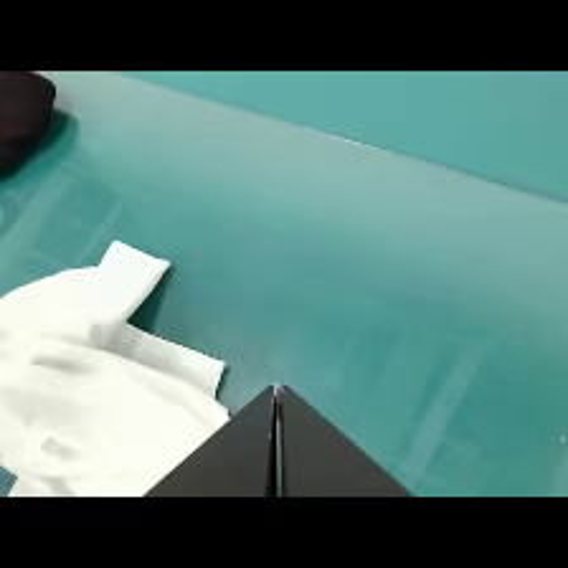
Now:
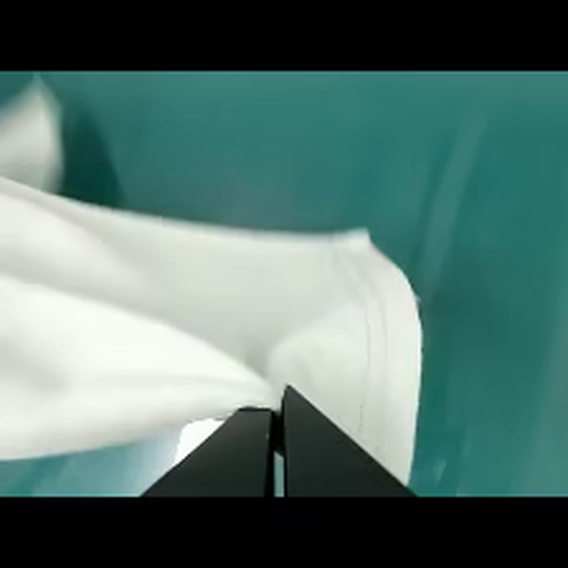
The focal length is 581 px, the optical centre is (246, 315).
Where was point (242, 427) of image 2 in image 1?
on the gripper
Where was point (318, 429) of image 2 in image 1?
on the gripper
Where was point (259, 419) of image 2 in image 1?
on the gripper
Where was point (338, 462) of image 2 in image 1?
on the gripper
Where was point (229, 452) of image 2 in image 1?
on the gripper
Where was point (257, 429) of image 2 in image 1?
on the gripper
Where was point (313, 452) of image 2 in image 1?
on the gripper
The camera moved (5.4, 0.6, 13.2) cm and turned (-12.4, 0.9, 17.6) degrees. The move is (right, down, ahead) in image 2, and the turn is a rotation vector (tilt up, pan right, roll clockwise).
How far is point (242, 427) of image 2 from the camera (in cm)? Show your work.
Match in image 1: it moves with the camera, so can't triangulate
Depth by eye: about 13.6 cm
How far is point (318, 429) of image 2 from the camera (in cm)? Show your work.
Match in image 1: it moves with the camera, so can't triangulate
Depth by eye: about 13.5 cm
